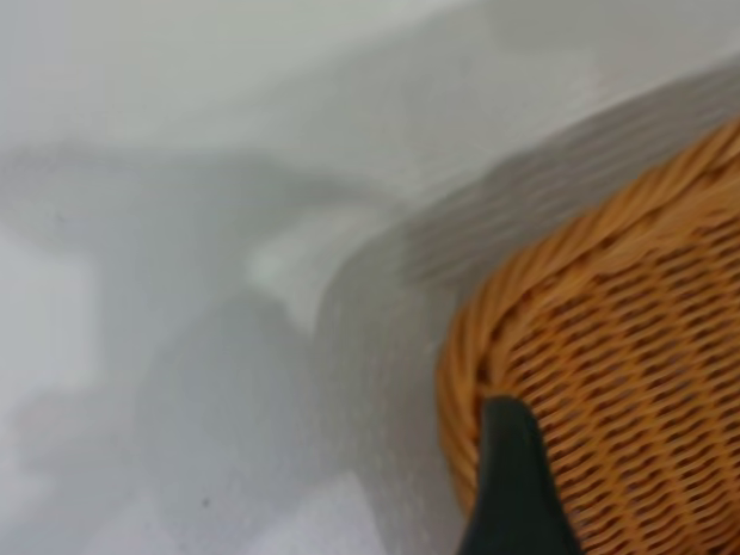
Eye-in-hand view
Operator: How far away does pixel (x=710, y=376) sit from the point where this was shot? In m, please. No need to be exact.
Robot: I'd estimate 0.28 meters.
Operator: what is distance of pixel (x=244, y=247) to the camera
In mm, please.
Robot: It's 240 millimeters away.
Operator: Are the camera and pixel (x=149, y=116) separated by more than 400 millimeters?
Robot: no
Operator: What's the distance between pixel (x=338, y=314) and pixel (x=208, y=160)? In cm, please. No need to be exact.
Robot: Looks like 7 centimeters.
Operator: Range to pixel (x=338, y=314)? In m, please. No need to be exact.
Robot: 0.25 meters from the camera.
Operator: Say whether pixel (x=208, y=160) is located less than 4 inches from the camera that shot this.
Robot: no
